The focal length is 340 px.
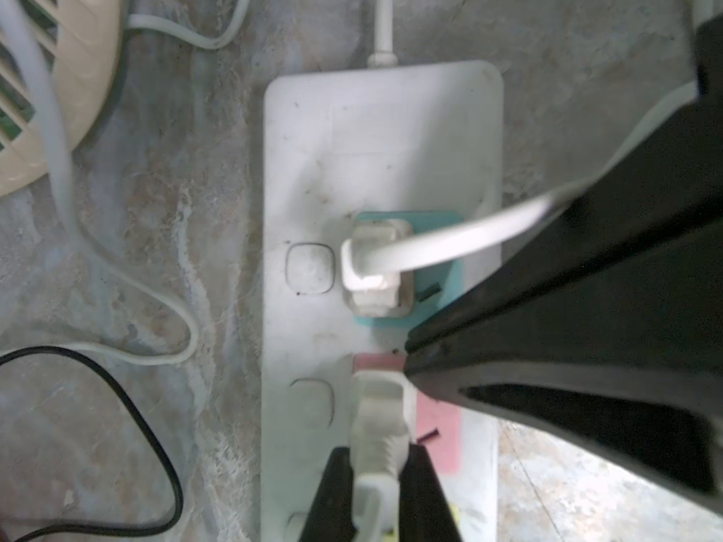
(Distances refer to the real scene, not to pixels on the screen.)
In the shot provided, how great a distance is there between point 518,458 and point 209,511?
134mm

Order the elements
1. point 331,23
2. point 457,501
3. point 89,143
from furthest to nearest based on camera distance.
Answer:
1. point 89,143
2. point 331,23
3. point 457,501

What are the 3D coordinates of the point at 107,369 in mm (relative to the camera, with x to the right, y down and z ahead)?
(-116, 42, 163)

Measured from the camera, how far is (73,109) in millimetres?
122

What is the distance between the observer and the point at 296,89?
0.110 meters

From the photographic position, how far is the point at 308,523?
6.8 cm

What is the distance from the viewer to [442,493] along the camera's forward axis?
0.241 feet

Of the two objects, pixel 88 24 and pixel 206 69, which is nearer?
pixel 88 24

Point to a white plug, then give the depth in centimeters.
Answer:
(379, 407), 9.3 centimeters

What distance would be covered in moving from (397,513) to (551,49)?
14.6 centimetres

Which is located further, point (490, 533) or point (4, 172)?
point (4, 172)

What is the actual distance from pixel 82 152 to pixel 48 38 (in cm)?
5.2

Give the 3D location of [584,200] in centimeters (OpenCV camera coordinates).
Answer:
(4.1, -1.2, 6.1)

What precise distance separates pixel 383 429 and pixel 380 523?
0.021m

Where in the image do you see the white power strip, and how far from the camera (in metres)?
[372, 142], 0.105 metres

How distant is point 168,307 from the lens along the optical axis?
6.13 inches

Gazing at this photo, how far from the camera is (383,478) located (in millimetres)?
74

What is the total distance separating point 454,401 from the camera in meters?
0.095

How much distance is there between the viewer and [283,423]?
115 millimetres
